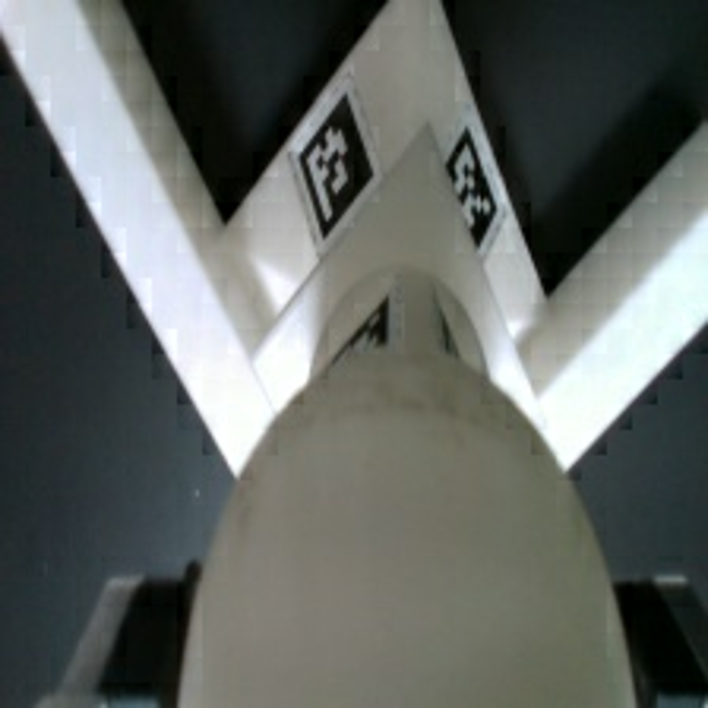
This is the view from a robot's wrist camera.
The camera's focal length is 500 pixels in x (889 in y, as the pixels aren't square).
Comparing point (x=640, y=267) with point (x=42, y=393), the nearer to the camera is point (x=640, y=267).
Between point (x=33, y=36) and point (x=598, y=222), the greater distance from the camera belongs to point (x=598, y=222).
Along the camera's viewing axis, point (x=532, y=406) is 5.3 inches out.
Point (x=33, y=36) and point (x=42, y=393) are 3.5 inches apart.
